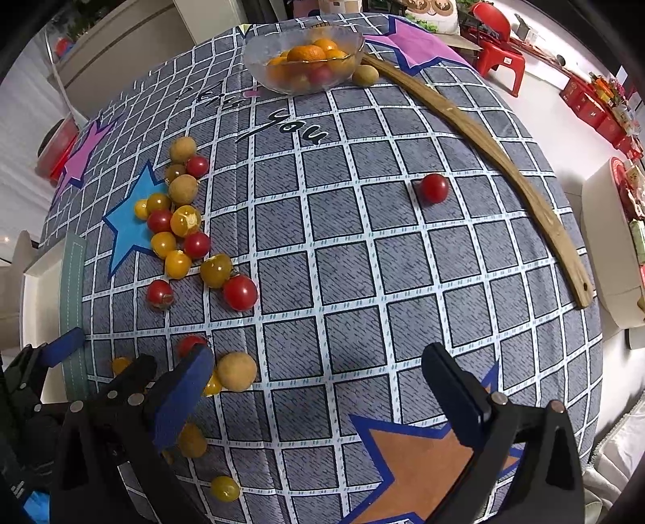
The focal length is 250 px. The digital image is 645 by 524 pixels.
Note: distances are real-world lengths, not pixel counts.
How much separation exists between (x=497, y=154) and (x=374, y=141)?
0.116 meters

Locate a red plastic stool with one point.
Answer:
(498, 57)

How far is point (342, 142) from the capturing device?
0.183 metres

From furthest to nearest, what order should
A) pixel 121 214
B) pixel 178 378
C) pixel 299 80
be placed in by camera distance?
pixel 121 214 > pixel 299 80 > pixel 178 378

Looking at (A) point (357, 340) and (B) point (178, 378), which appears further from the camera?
(A) point (357, 340)

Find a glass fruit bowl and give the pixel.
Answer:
(304,61)

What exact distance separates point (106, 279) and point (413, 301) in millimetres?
277

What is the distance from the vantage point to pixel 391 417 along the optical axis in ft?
0.436

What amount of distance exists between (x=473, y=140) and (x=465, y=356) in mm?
181

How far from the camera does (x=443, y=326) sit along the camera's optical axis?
0.143 meters

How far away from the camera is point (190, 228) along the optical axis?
0.166 meters

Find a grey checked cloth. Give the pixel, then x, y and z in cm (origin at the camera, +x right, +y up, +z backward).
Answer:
[363,250], at (3.1, 1.7, -16.0)

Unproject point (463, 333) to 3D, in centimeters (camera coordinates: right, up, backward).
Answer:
(9.7, -3.8, -14.0)

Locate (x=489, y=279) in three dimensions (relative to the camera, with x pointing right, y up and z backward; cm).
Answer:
(12.3, -0.2, -14.5)

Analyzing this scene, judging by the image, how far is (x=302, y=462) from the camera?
131 mm

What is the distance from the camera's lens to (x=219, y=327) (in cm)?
15.9

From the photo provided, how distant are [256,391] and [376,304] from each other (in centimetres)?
9.6

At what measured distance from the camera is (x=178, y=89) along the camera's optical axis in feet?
0.829

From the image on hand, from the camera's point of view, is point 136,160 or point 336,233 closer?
point 336,233

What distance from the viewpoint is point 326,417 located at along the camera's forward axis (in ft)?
0.452
